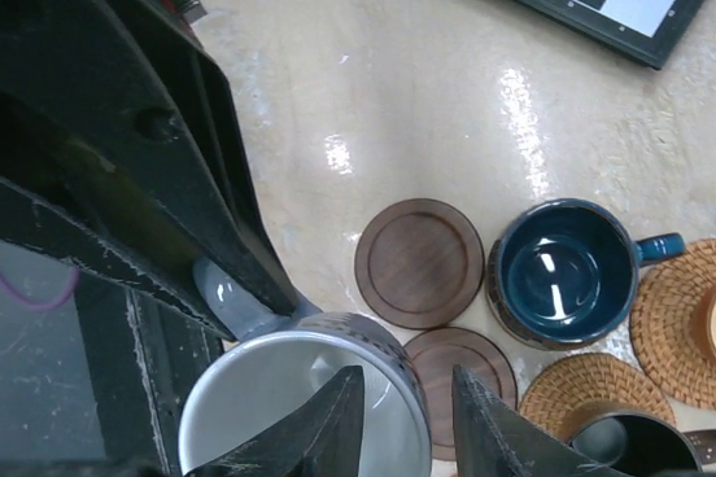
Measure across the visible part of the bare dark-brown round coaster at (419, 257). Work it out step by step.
Real span ≈ 8.9 cm
Opposite edges: (419, 198), (419, 328)
Span in pixels = 328 - 198 = 130 px
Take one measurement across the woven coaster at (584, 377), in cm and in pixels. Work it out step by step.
Real span ≈ 8.4 cm
Opposite edges: (522, 402), (656, 386)
Span in pixels = √((656 - 522)² + (402 - 386)²) = 135 px
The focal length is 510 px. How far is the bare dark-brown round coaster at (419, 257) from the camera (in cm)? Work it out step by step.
Depth = focal length · real span / span in pixels = 510 · 8.9 / 130 = 34.9 cm
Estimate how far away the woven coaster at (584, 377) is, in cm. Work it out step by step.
Depth = focal length · real span / span in pixels = 510 · 8.4 / 135 = 31.7 cm
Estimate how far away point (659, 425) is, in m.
0.244
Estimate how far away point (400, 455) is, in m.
0.158
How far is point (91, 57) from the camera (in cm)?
8.5
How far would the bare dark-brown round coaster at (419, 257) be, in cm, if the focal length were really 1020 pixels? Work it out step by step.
Depth = focal length · real span / span in pixels = 1020 · 8.9 / 130 = 69.8 cm
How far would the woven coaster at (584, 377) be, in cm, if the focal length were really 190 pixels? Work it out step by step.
Depth = focal length · real span / span in pixels = 190 · 8.4 / 135 = 11.8 cm
